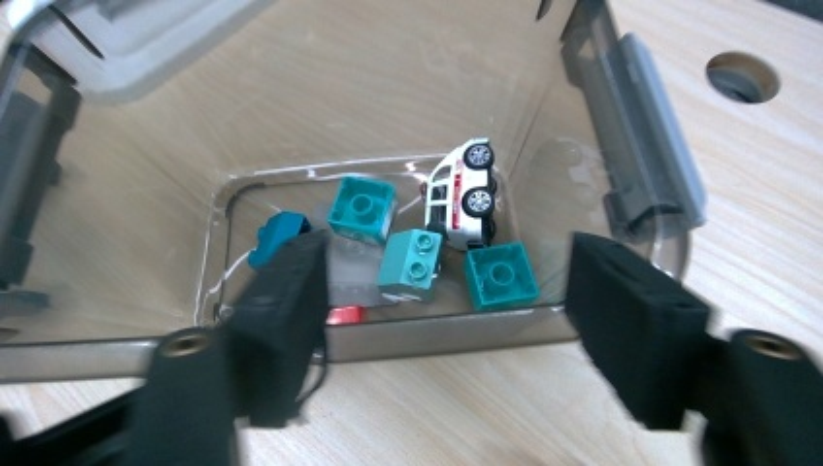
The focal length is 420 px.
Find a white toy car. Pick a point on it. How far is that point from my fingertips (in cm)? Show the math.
Where the fingertips would meet: pixel (443, 257), depth ≈ 11.2 cm
White toy car: pixel (459, 189), depth ≈ 22.8 cm
Forward = object depth - fingertip depth = 22.8 - 11.2 = 11.6 cm
Right of the fingertips ≈ 1.7 cm
Down from the fingertips ≈ -3.0 cm
Total distance = sqrt(forward^2 + right^2 + down^2) = sqrt(11.6^2 + 1.7^2 + (-3.0)^2) = 12.1 cm
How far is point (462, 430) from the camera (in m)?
0.222
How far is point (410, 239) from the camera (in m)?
0.227
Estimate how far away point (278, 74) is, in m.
0.327
